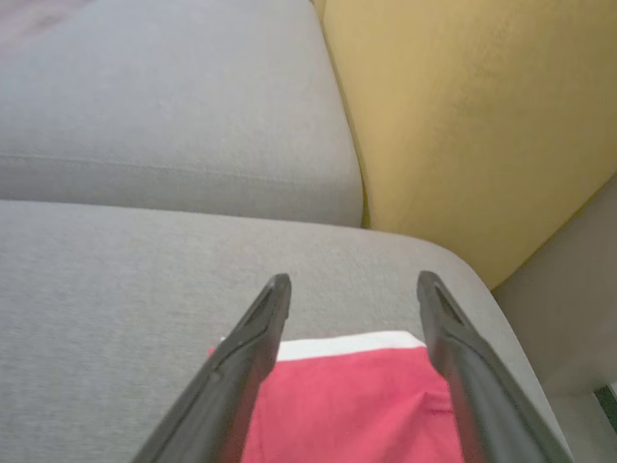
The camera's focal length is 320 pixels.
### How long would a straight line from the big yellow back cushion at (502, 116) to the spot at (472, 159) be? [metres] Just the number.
0.058

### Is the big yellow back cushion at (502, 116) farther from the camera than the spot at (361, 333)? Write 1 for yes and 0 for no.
1

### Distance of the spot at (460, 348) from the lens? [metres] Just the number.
0.071

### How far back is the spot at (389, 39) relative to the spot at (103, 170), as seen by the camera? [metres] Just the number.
0.100

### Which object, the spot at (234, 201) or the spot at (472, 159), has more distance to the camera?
spot at (234, 201)

